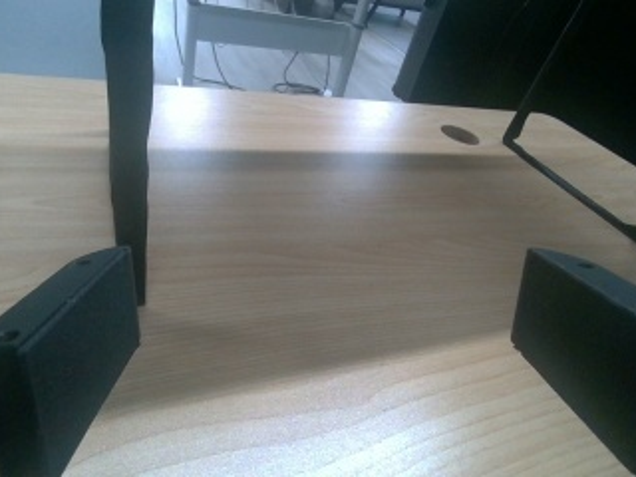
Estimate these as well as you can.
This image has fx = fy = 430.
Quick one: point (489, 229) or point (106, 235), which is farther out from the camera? Point (489, 229)
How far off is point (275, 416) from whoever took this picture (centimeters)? 19.1 cm
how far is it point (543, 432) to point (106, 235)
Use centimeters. 26.1 cm
